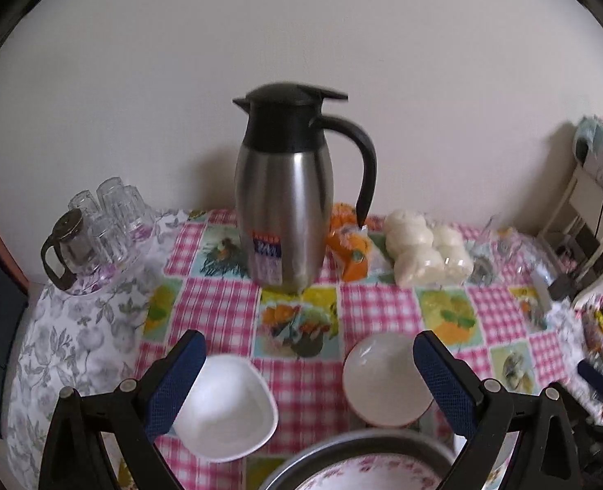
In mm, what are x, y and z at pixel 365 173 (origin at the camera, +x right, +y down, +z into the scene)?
(68, -77, 254)

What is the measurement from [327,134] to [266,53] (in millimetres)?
181

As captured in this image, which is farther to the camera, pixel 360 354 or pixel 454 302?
pixel 454 302

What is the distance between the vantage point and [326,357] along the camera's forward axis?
0.30 metres

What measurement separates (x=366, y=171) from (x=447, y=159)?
30.3 centimetres

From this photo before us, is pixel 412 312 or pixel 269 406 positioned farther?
pixel 412 312

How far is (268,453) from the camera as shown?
0.694 ft

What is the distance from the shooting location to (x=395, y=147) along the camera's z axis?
421 millimetres

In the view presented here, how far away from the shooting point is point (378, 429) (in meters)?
0.19

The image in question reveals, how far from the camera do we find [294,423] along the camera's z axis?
24.1 cm

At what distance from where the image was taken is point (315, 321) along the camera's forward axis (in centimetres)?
33.9

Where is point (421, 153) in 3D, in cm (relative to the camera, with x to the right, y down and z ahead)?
(23.1, -18.2, 42.5)

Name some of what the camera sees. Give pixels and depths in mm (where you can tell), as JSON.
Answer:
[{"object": "orange packet", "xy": [348, 246], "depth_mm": 381}, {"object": "small white bowl", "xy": [227, 410], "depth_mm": 240}, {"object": "red-rimmed bowl", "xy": [385, 379], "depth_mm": 248}, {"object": "steel thermos jug", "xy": [287, 193], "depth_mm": 262}, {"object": "floral plate", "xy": [362, 484]}, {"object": "metal pan", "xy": [350, 441], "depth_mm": 179}]

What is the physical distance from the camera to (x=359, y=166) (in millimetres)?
449

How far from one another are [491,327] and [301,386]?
33.3 cm

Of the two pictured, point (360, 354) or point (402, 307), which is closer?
point (360, 354)

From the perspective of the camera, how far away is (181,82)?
13.00 inches

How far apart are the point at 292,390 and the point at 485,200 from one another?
23.02 inches
